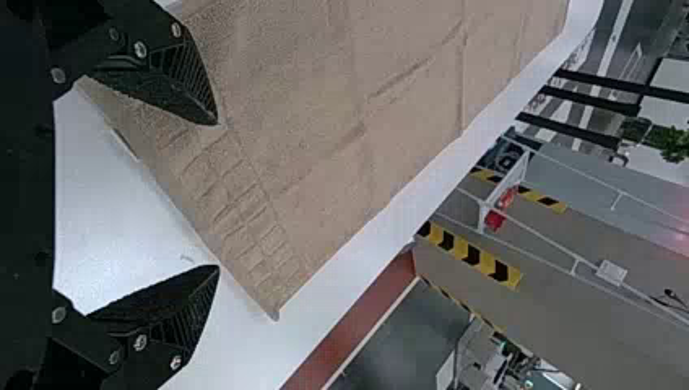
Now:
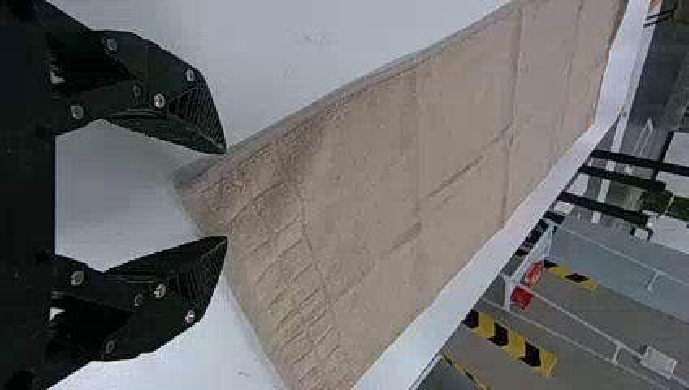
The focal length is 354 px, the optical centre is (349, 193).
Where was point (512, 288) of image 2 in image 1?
[486, 212]
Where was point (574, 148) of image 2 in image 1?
[540, 57]
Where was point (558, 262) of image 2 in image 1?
[531, 187]
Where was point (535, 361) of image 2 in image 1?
[503, 277]
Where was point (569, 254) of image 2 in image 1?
[541, 177]
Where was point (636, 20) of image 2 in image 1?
out of view
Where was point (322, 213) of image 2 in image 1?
[248, 105]
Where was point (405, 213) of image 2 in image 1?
[345, 113]
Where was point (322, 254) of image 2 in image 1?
[254, 149]
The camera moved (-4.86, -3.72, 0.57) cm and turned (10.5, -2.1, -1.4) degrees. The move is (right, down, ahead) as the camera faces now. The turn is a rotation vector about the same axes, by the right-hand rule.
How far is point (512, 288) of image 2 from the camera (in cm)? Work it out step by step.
In image 1: (486, 212)
Lens distortion: small
Corrected for the turn = (486, 212) rotated by (-10.5, 2.1, 1.4) degrees = (504, 283)
Shift in x = 504 - 512 = -8 px, too small to triangulate
Estimated depth ≈ 199.7 cm
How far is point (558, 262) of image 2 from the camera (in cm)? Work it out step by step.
In image 1: (531, 187)
Lens distortion: small
Corrected for the turn = (531, 187) rotated by (-10.5, 2.1, 1.4) degrees = (550, 258)
Shift in x = 550 - 558 = -8 px, too small to triangulate
Estimated depth ≈ 238.0 cm
